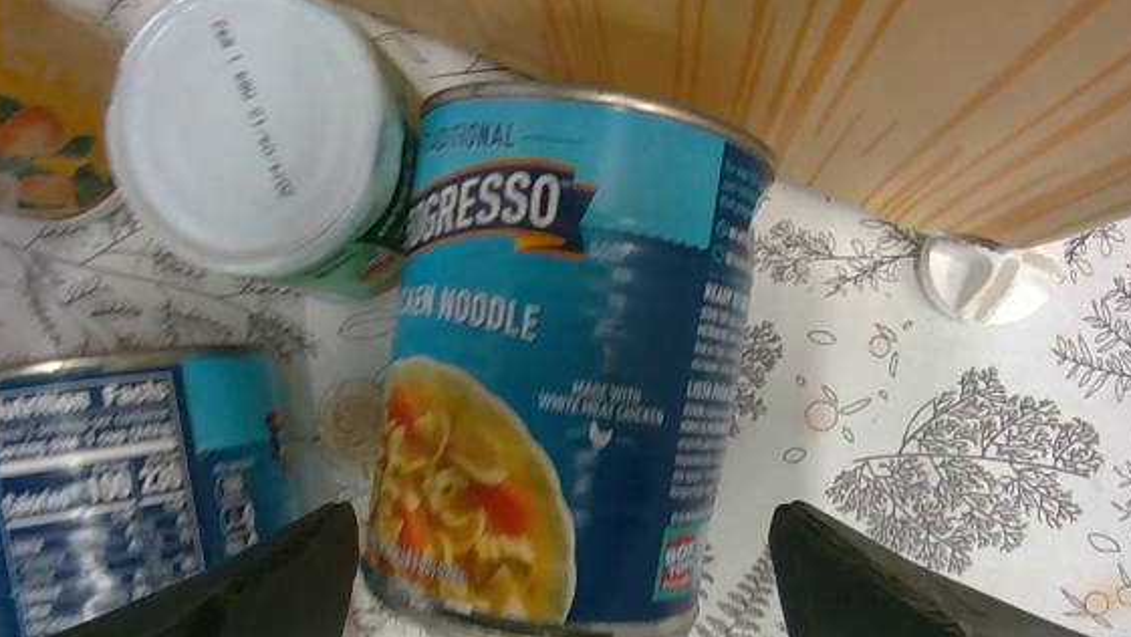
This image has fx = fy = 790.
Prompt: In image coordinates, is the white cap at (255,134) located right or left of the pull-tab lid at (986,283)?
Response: Left

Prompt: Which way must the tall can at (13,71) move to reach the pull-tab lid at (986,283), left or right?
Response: Right

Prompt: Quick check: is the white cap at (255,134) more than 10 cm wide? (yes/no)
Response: No

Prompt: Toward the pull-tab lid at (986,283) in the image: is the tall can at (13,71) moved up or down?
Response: Down

